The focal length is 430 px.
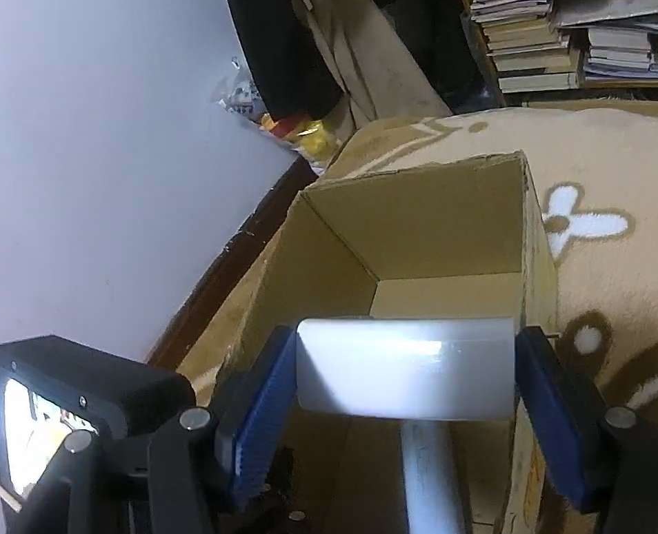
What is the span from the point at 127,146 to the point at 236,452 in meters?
1.092

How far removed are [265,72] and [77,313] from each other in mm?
778

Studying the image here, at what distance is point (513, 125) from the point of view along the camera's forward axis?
38.9 cm

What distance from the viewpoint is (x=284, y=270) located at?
25.2 cm

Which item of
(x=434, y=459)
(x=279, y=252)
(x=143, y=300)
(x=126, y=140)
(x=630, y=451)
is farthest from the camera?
(x=143, y=300)

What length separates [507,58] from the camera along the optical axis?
2.828 feet

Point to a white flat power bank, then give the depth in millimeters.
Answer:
(402,374), 106 millimeters

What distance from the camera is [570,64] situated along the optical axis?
30.51 inches

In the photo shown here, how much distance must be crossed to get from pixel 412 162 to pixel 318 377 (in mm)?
369

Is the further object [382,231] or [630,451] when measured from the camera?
[382,231]

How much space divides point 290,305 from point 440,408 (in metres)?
0.160

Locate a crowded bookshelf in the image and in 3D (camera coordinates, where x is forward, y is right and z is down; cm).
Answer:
(616, 29), at (65.6, 60.3, -51.0)

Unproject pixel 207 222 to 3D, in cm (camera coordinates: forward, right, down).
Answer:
(118.6, -35.2, -12.1)

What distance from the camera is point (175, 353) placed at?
1.186m

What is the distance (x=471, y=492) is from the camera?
20.6cm

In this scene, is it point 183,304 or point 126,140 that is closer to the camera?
point 126,140

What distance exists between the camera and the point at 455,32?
923 mm

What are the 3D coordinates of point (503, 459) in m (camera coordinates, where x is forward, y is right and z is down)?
(0.207, 0.092, 0.111)

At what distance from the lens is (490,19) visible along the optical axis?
790 mm
